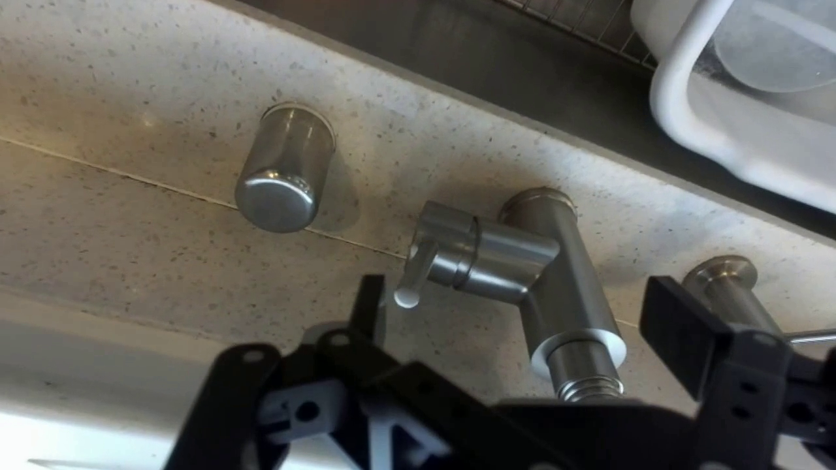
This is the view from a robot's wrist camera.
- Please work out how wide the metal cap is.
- 0.041 metres
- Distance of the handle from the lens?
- 0.220 metres
